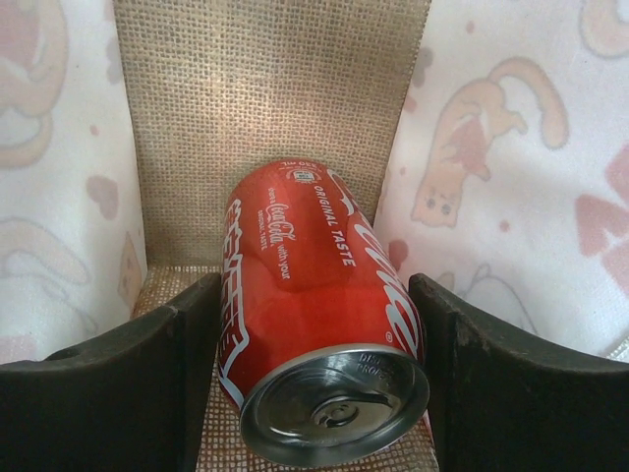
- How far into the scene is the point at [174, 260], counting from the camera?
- 20.3 cm.
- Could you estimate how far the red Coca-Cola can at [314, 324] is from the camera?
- 10.4 cm.
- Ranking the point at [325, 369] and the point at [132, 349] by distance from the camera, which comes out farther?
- The point at [325, 369].
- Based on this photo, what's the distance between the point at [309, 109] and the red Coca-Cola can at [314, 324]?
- 10.6 cm.
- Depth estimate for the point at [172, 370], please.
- 9.5 cm.
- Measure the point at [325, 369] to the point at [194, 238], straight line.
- 12.2 cm.
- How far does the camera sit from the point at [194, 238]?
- 19.7 cm.
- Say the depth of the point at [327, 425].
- 11.1 cm.
